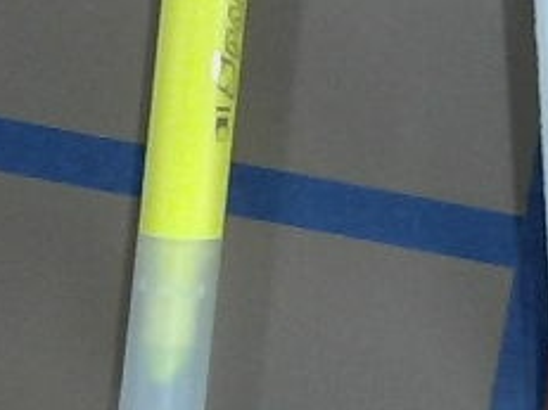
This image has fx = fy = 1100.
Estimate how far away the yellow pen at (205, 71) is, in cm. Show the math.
Actual size ≈ 1.5 cm
Opposite edges: (155, 67), (238, 75)
Apparent size = sqrt((238 - 155)^2 + (75 - 67)^2) = 83 px
Depth = focal length * actual size / apparent size = 1100 * 1.5 / 83 = 19.9 cm
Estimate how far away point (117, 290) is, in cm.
20.8
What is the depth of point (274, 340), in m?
0.207
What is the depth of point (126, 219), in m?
0.208
